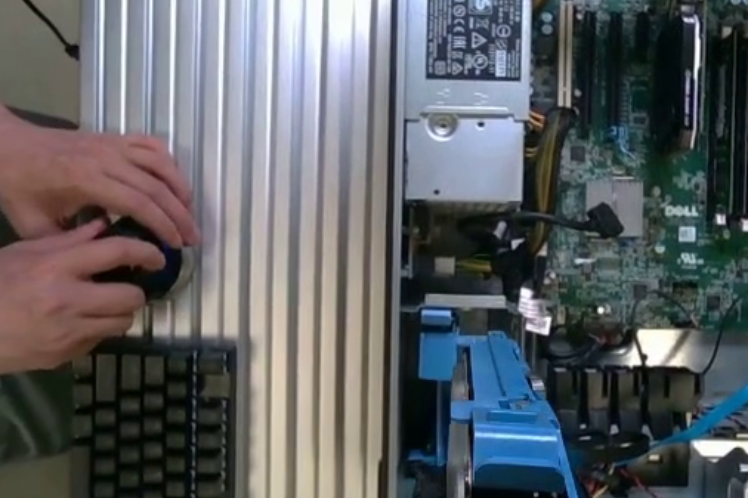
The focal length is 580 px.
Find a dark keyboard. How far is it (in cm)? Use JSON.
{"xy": [153, 407], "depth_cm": 44.8}
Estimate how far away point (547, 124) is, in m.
0.376
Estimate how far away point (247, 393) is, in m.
0.484
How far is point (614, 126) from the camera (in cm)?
44.5
